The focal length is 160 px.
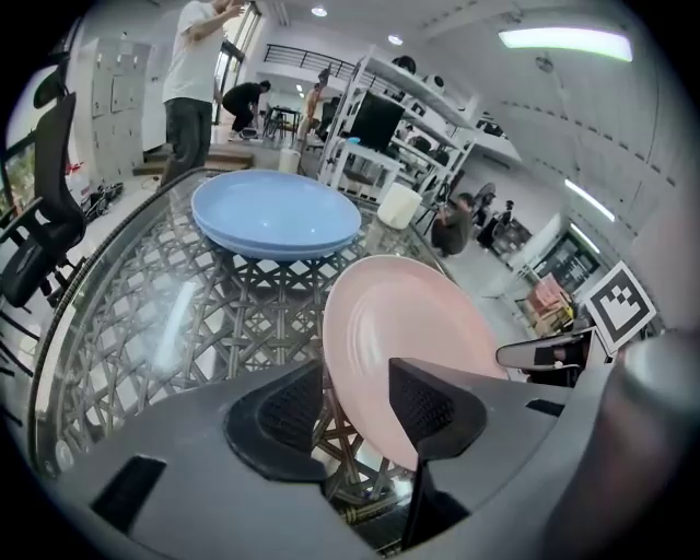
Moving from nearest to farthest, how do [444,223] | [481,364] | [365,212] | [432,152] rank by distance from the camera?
[481,364]
[365,212]
[444,223]
[432,152]

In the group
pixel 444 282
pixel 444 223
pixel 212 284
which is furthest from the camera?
pixel 444 223

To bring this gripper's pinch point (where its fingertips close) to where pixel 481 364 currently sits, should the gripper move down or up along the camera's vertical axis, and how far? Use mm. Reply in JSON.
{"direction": "down", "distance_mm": 62}

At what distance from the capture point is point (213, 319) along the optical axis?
0.128 m

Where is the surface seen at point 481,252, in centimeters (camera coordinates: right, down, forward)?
(306.4, -64.5, 342.3)

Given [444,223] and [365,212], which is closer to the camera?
[365,212]

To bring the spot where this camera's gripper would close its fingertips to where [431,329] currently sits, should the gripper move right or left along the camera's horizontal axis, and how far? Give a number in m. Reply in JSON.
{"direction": "right", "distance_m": 0.093}

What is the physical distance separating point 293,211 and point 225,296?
0.187 m

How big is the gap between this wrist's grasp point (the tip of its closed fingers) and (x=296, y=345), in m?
0.077

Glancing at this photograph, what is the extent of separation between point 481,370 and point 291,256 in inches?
10.74

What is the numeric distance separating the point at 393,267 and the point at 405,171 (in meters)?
2.683

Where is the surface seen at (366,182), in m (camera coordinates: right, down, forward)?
(0.131, -1.089, 1.707)

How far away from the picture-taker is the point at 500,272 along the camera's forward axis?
3.010 meters

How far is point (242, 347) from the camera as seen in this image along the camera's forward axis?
0.415 ft

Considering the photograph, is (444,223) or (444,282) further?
(444,223)

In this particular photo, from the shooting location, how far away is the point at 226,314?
0.452ft

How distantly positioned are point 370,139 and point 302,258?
1.560m

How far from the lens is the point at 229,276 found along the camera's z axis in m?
0.164

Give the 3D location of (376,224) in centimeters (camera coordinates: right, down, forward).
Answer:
(5.3, -13.4, 39.8)

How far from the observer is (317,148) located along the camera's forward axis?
2.793m

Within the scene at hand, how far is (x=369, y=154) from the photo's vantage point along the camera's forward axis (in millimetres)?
1206

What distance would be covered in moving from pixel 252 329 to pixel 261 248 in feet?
0.262

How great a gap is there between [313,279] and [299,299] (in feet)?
0.119

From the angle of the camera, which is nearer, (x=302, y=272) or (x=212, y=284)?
(x=212, y=284)

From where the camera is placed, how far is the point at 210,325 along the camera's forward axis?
123mm

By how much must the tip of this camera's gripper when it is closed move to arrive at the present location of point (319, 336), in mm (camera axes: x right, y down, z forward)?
(-45, 7, 55)

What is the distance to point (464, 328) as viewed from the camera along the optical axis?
0.700 feet
